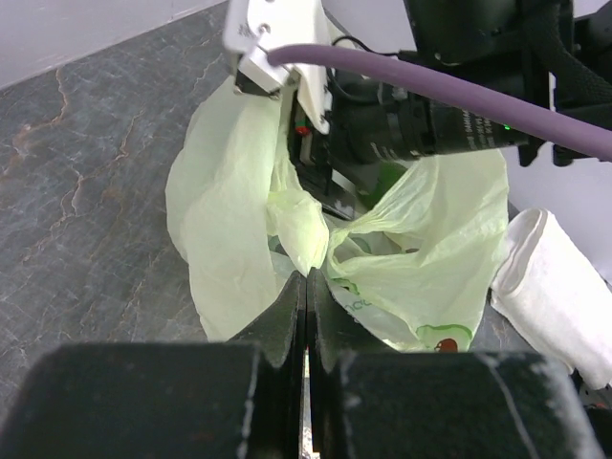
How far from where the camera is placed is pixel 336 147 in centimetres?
23.4

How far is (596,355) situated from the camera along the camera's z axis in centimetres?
53.0

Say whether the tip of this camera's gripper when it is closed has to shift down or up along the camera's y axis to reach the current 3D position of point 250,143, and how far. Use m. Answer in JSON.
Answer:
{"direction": "up", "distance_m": 0.062}

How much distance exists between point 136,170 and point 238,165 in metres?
0.235

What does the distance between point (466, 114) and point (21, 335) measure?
348 millimetres

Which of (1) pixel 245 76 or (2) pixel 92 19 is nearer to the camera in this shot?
(1) pixel 245 76

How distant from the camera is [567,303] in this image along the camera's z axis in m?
0.545

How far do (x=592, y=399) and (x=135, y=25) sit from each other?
2.570 feet

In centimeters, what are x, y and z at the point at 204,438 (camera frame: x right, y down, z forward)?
(-0.9, 1.6, 2.9)

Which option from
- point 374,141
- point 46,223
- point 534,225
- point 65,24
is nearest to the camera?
point 374,141

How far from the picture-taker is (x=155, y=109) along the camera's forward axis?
0.407m

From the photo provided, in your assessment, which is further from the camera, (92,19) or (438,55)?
(92,19)

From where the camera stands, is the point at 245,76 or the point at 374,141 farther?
the point at 374,141

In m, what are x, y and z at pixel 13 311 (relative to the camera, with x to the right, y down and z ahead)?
(-0.232, 0.063, 0.289)

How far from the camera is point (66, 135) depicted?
0.355 metres

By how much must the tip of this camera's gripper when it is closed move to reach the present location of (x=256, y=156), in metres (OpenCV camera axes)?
(-0.025, -0.055, 0.035)

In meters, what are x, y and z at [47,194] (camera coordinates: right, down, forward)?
(-0.234, -0.032, 0.329)

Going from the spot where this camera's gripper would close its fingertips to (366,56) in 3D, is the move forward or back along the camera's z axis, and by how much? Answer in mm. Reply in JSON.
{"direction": "back", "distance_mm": 28}

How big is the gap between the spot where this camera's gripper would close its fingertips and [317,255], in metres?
0.010

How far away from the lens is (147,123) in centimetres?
39.7

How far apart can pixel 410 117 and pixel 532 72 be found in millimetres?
62

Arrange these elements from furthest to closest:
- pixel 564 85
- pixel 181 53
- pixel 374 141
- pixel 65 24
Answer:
pixel 181 53
pixel 65 24
pixel 374 141
pixel 564 85

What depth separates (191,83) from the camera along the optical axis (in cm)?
44.1

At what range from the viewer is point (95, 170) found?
1.164 feet

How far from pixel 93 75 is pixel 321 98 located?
304 mm

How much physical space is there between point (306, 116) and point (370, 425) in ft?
0.685

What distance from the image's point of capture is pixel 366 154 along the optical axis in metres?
0.241
